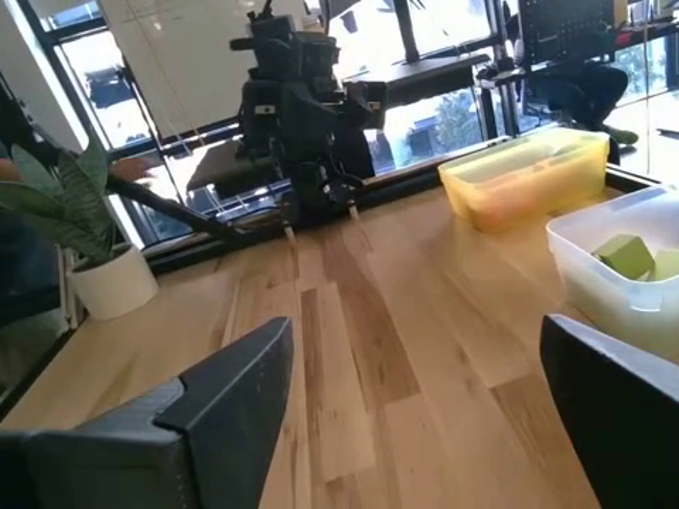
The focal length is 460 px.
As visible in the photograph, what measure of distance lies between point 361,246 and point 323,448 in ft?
1.117

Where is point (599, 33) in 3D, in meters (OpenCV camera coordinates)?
(1.269, -1.084, 2.133)

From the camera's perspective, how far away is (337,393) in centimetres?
36.7

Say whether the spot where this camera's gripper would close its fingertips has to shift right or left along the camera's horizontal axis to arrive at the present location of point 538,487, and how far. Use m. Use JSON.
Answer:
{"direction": "right", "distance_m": 0.091}

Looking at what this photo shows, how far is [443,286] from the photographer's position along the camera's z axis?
46.6 cm

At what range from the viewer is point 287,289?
0.571 meters

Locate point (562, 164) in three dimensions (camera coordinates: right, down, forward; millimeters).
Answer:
(267, -108, 529)

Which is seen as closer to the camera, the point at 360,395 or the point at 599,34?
the point at 360,395

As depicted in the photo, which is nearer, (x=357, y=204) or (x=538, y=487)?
(x=538, y=487)

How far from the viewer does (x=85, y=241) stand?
63.7cm

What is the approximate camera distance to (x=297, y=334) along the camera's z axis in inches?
18.50

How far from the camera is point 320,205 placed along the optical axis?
73.9 centimetres

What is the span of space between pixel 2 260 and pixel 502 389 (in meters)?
0.980

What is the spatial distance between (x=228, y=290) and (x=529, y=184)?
407 mm

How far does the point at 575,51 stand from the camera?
218.3cm

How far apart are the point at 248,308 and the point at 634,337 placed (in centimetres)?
40.2

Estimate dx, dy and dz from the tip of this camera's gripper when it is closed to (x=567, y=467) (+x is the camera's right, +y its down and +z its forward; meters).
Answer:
(0.110, 0.102, 0.140)

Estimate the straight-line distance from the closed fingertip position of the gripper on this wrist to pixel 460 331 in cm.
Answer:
30.1

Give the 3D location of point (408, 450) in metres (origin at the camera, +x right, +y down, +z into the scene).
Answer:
(0.045, 0.128, 0.295)

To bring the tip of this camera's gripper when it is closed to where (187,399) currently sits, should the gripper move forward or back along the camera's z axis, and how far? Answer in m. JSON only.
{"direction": "back", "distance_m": 0.040}

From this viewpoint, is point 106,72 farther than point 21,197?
Yes

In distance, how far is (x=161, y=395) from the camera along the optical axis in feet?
0.229

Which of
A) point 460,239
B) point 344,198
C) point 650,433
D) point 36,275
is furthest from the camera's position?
point 36,275

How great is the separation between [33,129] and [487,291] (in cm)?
63.9

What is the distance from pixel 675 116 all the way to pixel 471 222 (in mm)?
3424

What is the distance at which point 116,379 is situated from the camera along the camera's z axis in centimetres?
49.5

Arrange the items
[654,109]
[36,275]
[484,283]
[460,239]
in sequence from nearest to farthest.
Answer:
1. [484,283]
2. [460,239]
3. [36,275]
4. [654,109]
